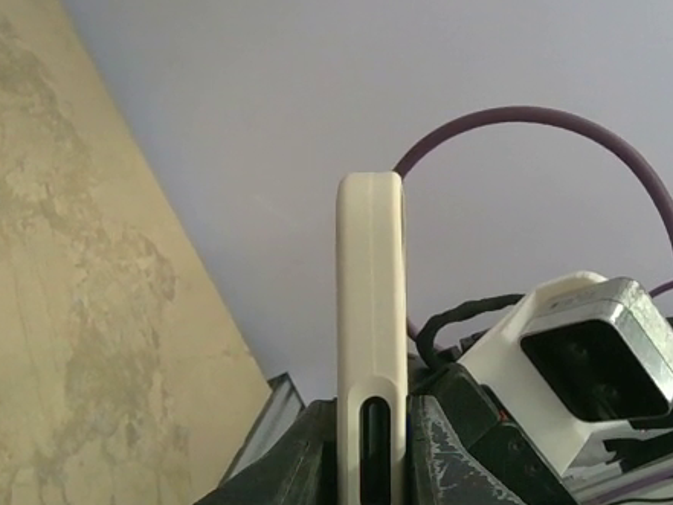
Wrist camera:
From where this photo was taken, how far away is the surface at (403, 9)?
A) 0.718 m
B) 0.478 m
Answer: A)
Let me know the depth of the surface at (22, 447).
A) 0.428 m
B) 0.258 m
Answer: A)
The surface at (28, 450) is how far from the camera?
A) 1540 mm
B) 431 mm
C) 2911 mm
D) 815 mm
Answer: B)
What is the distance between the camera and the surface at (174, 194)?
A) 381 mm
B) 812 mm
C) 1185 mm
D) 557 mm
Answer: B)
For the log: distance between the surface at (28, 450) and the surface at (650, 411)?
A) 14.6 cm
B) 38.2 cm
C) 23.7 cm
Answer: B)
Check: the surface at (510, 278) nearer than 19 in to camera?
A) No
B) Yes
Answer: A)
